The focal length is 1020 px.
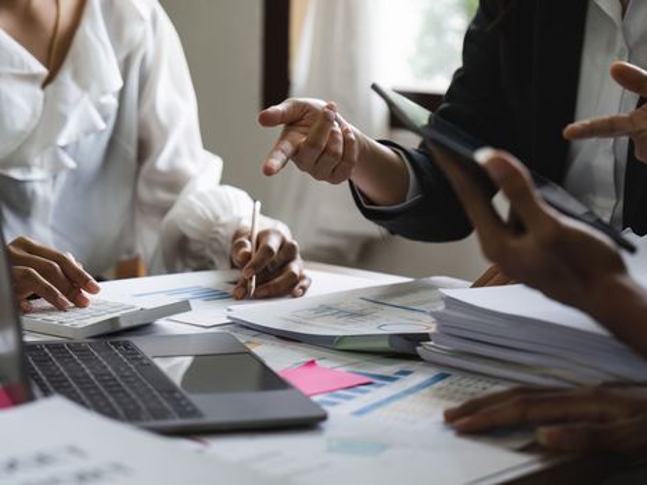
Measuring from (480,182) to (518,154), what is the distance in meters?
0.85

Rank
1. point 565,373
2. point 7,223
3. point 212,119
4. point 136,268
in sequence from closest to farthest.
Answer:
point 565,373
point 7,223
point 136,268
point 212,119

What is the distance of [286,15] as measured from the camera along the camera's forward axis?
3042mm

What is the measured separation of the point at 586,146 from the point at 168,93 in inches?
31.8

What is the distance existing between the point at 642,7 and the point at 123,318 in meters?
0.84

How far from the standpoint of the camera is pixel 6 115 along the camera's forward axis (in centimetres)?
162

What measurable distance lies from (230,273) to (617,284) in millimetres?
832

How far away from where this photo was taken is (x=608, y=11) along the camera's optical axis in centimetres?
143

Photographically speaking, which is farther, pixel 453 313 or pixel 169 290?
pixel 169 290

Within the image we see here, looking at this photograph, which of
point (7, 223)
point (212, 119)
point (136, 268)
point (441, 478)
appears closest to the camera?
point (441, 478)

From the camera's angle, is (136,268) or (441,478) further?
(136,268)

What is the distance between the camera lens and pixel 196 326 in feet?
3.79

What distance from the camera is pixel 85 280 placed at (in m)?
1.23

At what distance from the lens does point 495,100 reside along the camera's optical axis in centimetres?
161

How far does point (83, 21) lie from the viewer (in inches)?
68.7

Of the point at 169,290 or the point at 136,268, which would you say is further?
the point at 136,268

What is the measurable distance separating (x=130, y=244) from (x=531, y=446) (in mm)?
1349

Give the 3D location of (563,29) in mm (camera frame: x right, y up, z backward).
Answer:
(344, 305, -1468)

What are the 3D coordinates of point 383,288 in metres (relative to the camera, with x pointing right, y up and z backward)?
(0.08, -0.06, -1.32)

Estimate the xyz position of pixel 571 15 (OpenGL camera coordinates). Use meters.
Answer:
(0.36, 0.33, -1.47)

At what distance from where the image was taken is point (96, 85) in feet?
5.66

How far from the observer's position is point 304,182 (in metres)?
2.87

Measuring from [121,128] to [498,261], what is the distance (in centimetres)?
124
